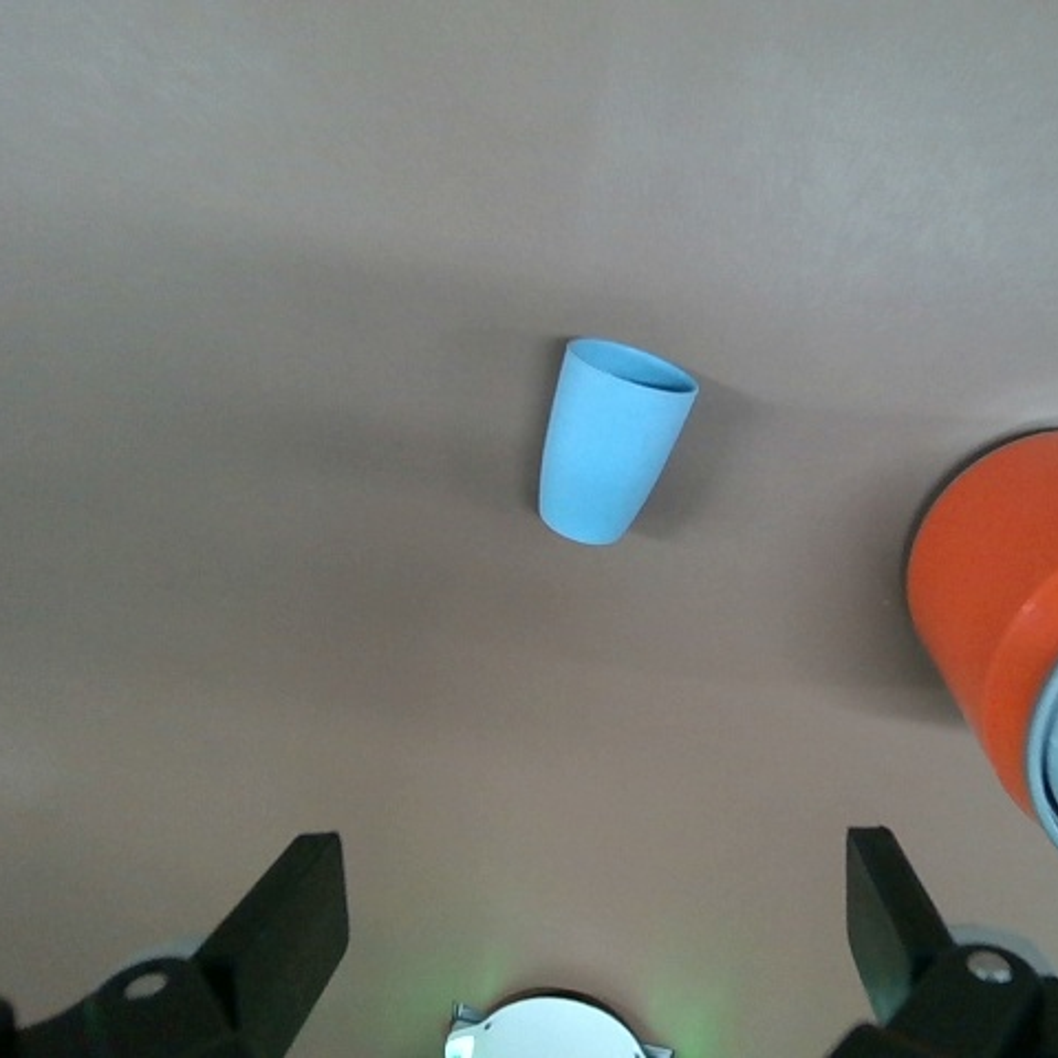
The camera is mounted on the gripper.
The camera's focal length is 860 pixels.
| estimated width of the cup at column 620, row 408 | 7cm |
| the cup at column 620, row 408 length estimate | 12cm |
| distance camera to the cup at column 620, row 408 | 45cm |
